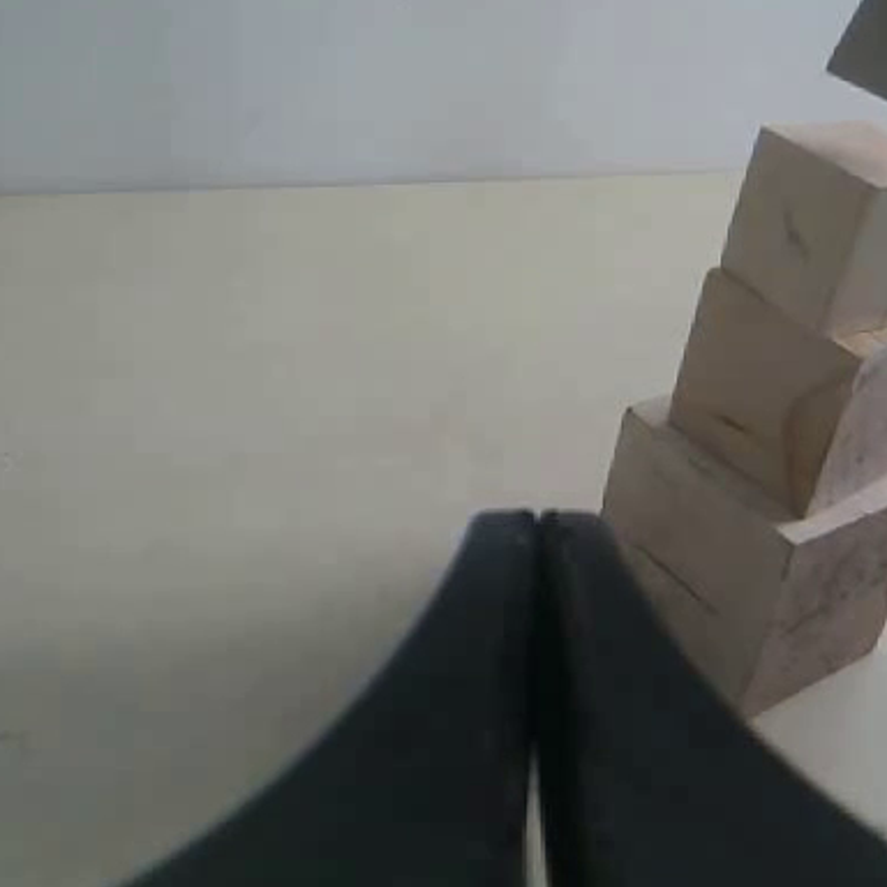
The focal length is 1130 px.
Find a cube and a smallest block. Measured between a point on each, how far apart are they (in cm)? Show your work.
Cube: at (846, 225), depth ≈ 32.9 cm
Smallest block: at (881, 54), depth ≈ 31.7 cm
Gap in the image plane ≈ 4.7 cm
Depth gap = 32.9 − 31.7 = 1.2 cm
Straight-line distance = √(gap in the image plane² + depth gap²) = √(4.7² + 1.2²) = 4.9 cm
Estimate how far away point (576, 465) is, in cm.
50.5
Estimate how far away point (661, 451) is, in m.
0.389
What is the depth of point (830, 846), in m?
0.064
